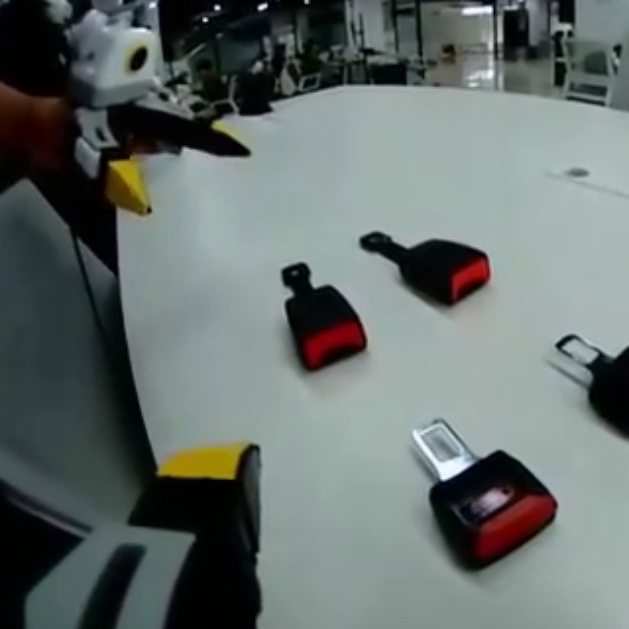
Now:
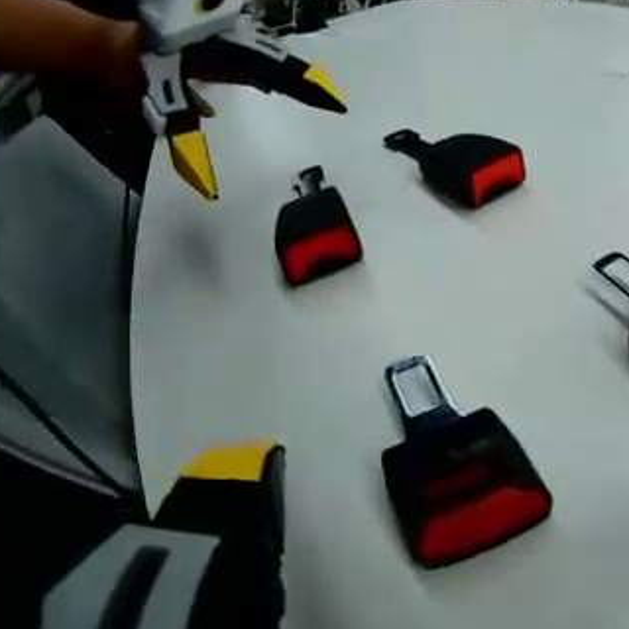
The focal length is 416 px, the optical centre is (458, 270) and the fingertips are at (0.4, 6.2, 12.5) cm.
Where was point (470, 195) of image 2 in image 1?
[449, 294]
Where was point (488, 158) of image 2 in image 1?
[461, 263]
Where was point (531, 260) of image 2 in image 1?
[504, 344]
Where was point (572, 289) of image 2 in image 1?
[539, 365]
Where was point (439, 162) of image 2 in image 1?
[417, 265]
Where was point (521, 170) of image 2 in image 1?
[487, 272]
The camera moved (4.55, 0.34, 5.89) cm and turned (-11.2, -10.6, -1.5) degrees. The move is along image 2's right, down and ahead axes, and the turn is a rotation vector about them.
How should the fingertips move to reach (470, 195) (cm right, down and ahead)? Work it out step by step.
Same point in image 1: (449, 294)
Lens distortion: small
With the camera's turn undone = (449, 294) rotated by (11.2, 10.6, 1.5) degrees = (527, 213)
Parallax in x = 527 - 470 = 57 px
Pixels from centre = 527 - 458 = 69 px
Depth = (focal length * move right - pixels from centre * move ahead) / parallax = (416 * 4.55 - 69 * 5.89) / 57 = (1892.8 - 406.41) / 57 = 1486.39 / 57 = 26.1 cm
Right of the camera = (x - centre x) * depth / focal length = (470 - 458) * 26.1 / 416 = 0.8 cm
Down from the camera = (y - centre y) * depth / focal length = (195 - 270) * 26.1 / 416 = -4.7 cm
From the fingertips = (right, down, depth) - fingertips = (0.8, -4.7, 26.1) - (0.4, 6.2, 12.5) = (0.4, -10.9, 13.6) cm
If I closed now, would that point be between the fingertips? no
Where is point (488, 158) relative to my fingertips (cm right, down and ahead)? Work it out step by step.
Same point in image 1: (461, 263)
Lens distortion: small
With the camera's turn undone = (461, 263) rotated by (11.2, 10.6, 1.5) degrees = (541, 180)
Parallax in x = 541 - 488 = 53 px
Pixels from centre = 541 - 458 = 83 px
Depth = (focal length * move right - pixels from centre * move ahead) / parallax = (416 * 4.55 - 83 * 5.89) / 53 = (1892.8 - 488.87) / 53 = 1403.93 / 53 = 26.5 cm
Right of the camera: about 1.9 cm
Down from the camera: about -7.3 cm
From the fingertips = (right, down, depth) - fingertips = (1.9, -7.3, 26.5) - (0.4, 6.2, 12.5) = (1.5, -13.5, 14.0) cm
If I closed now, would that point be between the fingertips? no
